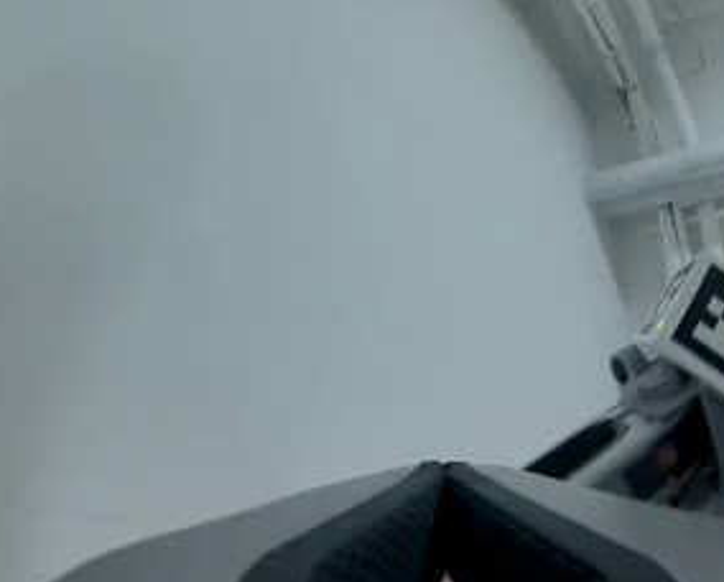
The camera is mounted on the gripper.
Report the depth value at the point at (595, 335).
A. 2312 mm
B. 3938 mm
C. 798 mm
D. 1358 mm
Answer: D. 1358 mm
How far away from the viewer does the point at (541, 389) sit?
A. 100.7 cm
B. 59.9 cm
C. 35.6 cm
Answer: A. 100.7 cm
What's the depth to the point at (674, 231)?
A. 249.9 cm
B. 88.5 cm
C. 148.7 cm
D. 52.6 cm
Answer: C. 148.7 cm
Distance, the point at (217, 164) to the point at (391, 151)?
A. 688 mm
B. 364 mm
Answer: B. 364 mm
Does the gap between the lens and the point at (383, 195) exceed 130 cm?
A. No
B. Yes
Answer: A. No
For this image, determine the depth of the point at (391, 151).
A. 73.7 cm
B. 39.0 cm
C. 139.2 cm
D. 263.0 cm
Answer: A. 73.7 cm
